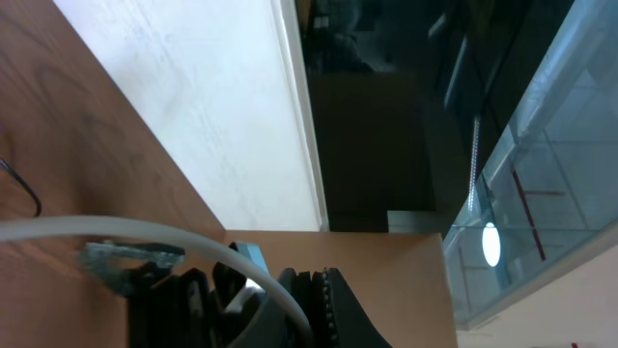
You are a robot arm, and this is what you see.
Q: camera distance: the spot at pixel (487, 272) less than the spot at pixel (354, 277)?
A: No.
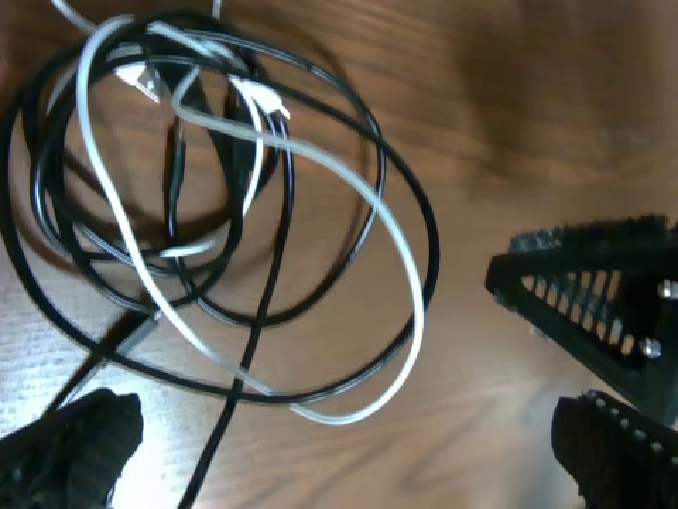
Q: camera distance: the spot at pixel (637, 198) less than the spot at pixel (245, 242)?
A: No.
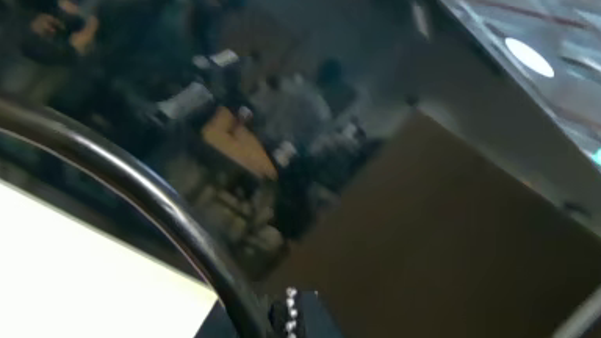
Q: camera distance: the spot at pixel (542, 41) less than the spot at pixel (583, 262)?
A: No.
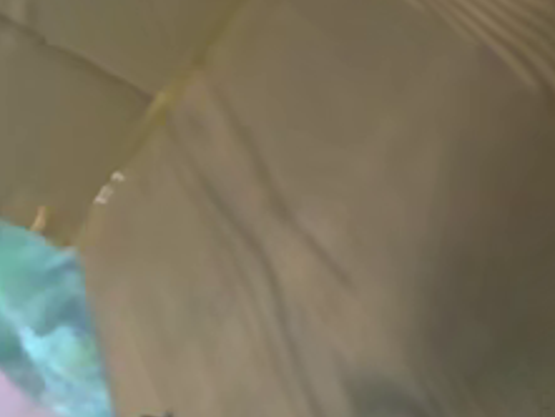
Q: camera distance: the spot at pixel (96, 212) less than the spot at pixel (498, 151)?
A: No.
